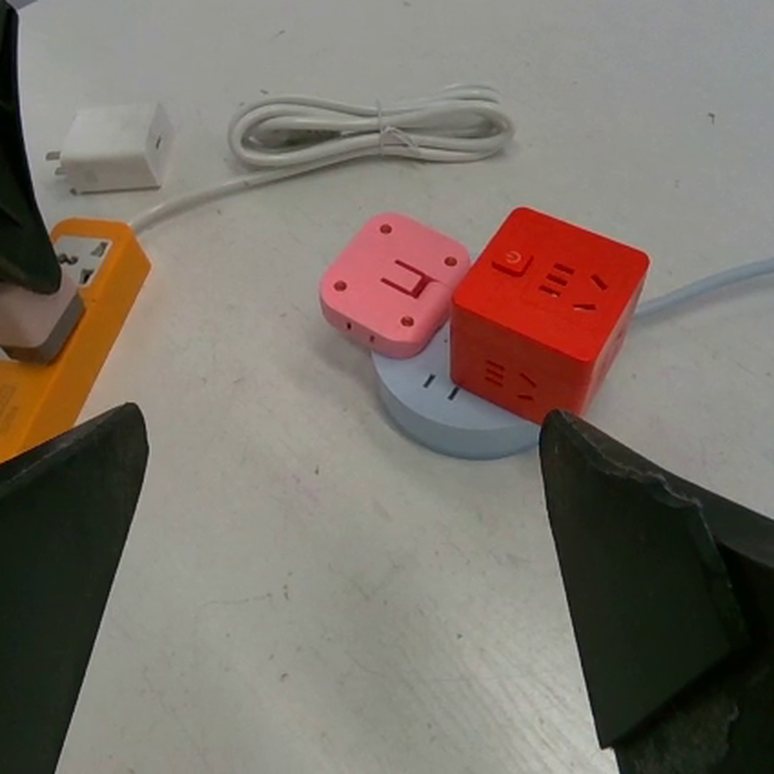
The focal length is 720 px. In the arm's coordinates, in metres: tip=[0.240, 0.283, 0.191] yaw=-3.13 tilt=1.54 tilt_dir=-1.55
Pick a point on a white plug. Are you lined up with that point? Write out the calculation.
White plug: at (117, 146)
Spot straight below the gripper: (402, 650)
Error right in the image ≈ -0.169 m
Error up in the image ≈ 0.286 m
Image right, in the arm's axes = (cos(yaw), sin(yaw)) = (cos(-3.13), sin(-3.13)) = (-1.000, -0.012)
Image up, in the arm's axes = (-sin(yaw), cos(yaw)) = (0.012, -1.000)
Move = error right * image right + error up * image up = -0.169 * (-1.000, -0.012) + 0.286 * (0.012, -1.000) = (0.172, -0.284) m
Target = tip + move = (0.240, 0.283) + (0.172, -0.284) = (0.412, -0.001) m
Distance to move = sqrt(0.172^2 + (-0.284)^2) = 0.332 m
Lined up (within 0.02 m)? 0.332 >= 0.02, so no
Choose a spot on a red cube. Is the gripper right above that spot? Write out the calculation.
Red cube: at (541, 310)
Spot straight below the gripper: (402, 650)
Error right in the image ≈ 0.060 m
Error up in the image ≈ 0.096 m
Image right, in the arm's axes = (cos(yaw), sin(yaw)) = (cos(-3.13), sin(-3.13)) = (-1.000, -0.012)
Image up, in the arm's axes = (-sin(yaw), cos(yaw)) = (0.012, -1.000)
Move = error right * image right + error up * image up = 0.060 * (-1.000, -0.012) + 0.096 * (0.012, -1.000) = (-0.059, -0.097) m
Target = tip + move = (0.240, 0.283) + (-0.059, -0.097) = (0.181, 0.186) m
Distance to move = sqrt((-0.059)^2 + (-0.097)^2) = 0.114 m
Lined up (within 0.02 m)? 0.114 >= 0.02, so no
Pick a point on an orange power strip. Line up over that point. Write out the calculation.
Orange power strip: at (8, 405)
Spot straight below the gripper: (402, 650)
Error right in the image ≈ -0.184 m
Error up in the image ≈ 0.104 m
Image right, in the arm's axes = (cos(yaw), sin(yaw)) = (cos(-3.13), sin(-3.13)) = (-1.000, -0.012)
Image up, in the arm's axes = (-sin(yaw), cos(yaw)) = (0.012, -1.000)
Move = error right * image right + error up * image up = -0.184 * (-1.000, -0.012) + 0.104 * (0.012, -1.000) = (0.185, -0.102) m
Target = tip + move = (0.240, 0.283) + (0.185, -0.102) = (0.425, 0.181) m
Distance to move = sqrt(0.185^2 + (-0.102)^2) = 0.211 m
Lined up to begin with (within 0.02 m)? 0.211 >= 0.02, so no
